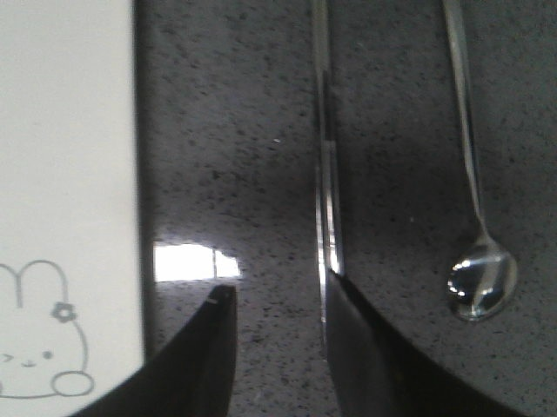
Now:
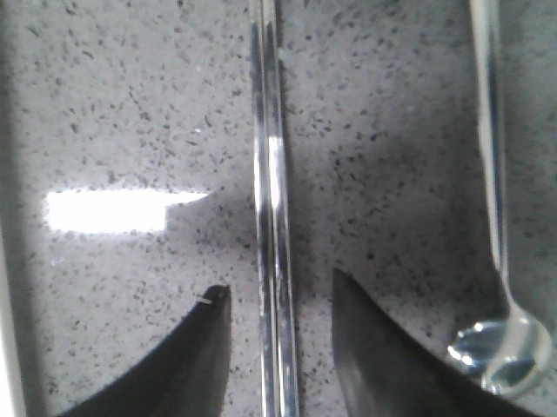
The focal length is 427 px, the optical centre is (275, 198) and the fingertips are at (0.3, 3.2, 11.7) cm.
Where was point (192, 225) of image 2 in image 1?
[270, 205]
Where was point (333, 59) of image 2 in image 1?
[365, 91]
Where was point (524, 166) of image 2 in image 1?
[489, 153]
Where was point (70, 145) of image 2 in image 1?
[187, 154]
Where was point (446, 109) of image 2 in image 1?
[438, 120]
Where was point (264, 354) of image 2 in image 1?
[321, 296]
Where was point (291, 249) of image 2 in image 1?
[339, 219]
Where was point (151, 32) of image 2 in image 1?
[247, 78]
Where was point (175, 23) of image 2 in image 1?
[263, 71]
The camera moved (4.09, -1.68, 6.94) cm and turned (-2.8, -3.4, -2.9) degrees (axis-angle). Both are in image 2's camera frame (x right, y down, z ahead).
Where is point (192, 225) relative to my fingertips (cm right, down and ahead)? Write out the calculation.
Same point in image 1: (270, 205)
Lens distortion: small
Corrected for the turn = (270, 205) rotated by (2.8, 3.4, 2.9) degrees = (296, 185)
Disparity in x = 296 - 192 = 104 px
Pixels from centre = 296 - 275 = 21 px
Depth = (focal length * move right - pixels from centre * move ahead) / disparity = (427 * 4.09 - 21 * 6.94) / 104 = (1746.43 - 145.74) / 104 = 1600.69 / 104 = 15.4 cm
Right of the camera = (x - centre x) * depth / focal length = (192 - 275) * 15.4 / 427 = -3.0 cm
Down from the camera = (y - centre y) * depth / focal length = (225 - 198) * 15.4 / 427 = 1.0 cm
From the fingertips = (right, down, depth) - fingertips = (-3.0, 1.0, 15.4) - (0.3, 3.2, 11.7) = (-3.3, -2.2, 3.7) cm
Is that point where the fingertips would close? no
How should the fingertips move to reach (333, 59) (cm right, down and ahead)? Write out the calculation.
Same point in image 1: (365, 91)
Lens distortion: small
Corrected for the turn = (365, 91) rotated by (2.8, 3.4, 2.9) degrees = (399, 72)
Disparity in x = 399 - 333 = 66 px
Pixels from centre = 399 - 275 = 124 px
Depth = (focal length * move right - pixels from centre * move ahead) / disparity = (427 * 4.09 - 124 * 6.94) / 66 = (1746.43 - 860.56) / 66 = 885.87 / 66 = 13.4 cm
Right of the camera = (x - centre x) * depth / focal length = (333 - 275) * 13.4 / 427 = 1.8 cm
Down from the camera = (y - centre y) * depth / focal length = (59 - 198) * 13.4 / 427 = -4.4 cm
From the fingertips = (right, down, depth) - fingertips = (1.8, -4.4, 13.4) - (0.3, 3.2, 11.7) = (1.5, -7.6, 1.7) cm
Is that point where the fingertips would close? no
